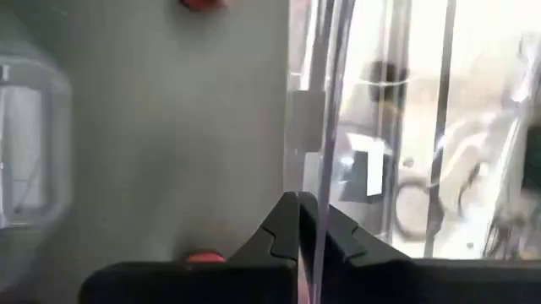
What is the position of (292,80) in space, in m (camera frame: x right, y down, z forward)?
(0.022, -0.086, 0.319)

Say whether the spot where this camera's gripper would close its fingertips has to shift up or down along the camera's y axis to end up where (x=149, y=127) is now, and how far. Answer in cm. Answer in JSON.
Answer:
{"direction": "up", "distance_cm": 4.5}

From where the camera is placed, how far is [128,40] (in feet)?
0.854

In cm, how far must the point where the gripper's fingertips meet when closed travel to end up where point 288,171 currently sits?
21.5

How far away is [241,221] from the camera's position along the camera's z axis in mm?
315

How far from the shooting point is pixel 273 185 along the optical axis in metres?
0.322

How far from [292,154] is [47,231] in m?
0.250

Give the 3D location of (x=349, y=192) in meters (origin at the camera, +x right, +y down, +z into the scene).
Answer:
(0.099, 0.050, 0.355)

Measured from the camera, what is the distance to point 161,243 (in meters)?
0.288

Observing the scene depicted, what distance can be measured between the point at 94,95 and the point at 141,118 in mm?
45

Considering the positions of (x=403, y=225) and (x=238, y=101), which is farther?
(x=403, y=225)

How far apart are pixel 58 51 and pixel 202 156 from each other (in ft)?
0.518

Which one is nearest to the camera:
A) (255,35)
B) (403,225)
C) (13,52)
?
(13,52)

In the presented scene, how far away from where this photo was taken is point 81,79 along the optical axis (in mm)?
249

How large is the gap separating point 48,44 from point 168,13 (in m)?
0.108

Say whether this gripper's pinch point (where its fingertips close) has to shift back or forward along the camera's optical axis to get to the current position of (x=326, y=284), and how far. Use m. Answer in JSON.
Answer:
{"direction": "back", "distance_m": 0.041}

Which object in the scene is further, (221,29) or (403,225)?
(403,225)

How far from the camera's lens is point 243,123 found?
0.304m

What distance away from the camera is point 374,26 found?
0.350 meters

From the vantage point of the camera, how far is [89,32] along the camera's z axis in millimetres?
248

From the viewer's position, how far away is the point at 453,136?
0.383 meters

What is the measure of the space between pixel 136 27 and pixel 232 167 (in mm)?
167

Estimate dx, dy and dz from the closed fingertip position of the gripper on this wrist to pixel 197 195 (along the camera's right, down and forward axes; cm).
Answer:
(-9.2, 2.6, 18.8)

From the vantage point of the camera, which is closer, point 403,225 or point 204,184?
point 204,184

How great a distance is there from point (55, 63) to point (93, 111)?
0.161ft

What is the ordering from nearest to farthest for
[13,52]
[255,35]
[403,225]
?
[13,52], [255,35], [403,225]

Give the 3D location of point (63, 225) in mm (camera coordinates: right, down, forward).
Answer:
(-194, 66, 252)
